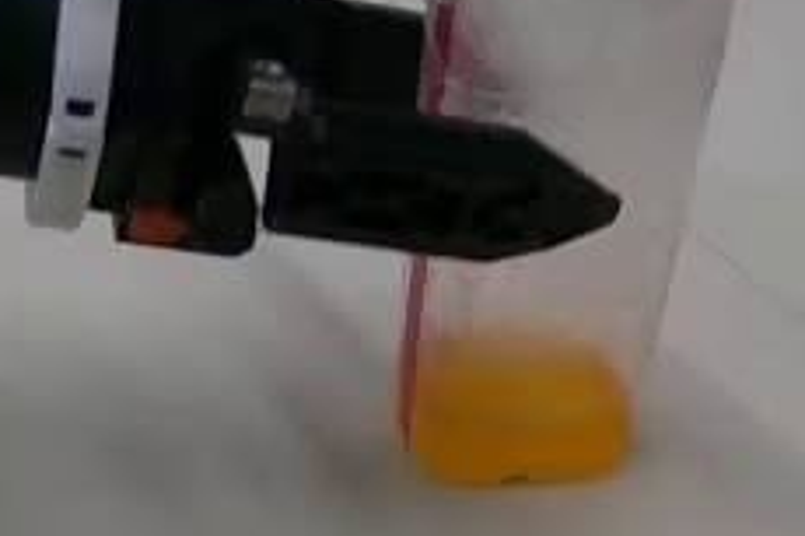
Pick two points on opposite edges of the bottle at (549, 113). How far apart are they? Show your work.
Physical size: about 5.7 cm
Endpoints: (439, 97), (702, 137)
Size in the image = sqrt((702 - 439)^2 + (137 - 97)^2) = 266 px
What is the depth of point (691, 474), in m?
0.339
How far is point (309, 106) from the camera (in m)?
0.253
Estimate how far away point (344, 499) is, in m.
0.329
